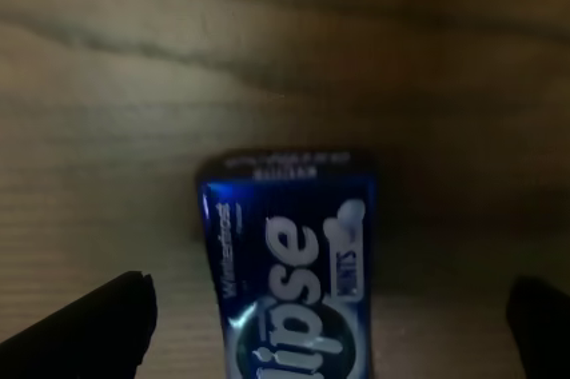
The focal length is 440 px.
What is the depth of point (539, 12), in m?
0.10
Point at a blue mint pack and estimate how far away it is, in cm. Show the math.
Location: (291, 259)
Edges: (210, 264), (369, 264)
Apparent size = 369 - 210 = 159 px
Physical size ≈ 3.3 cm
Depth = focal length × physical size / apparent size = 440 × 3.3 / 159 = 9.1 cm
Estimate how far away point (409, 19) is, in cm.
10.1
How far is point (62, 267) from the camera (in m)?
0.11
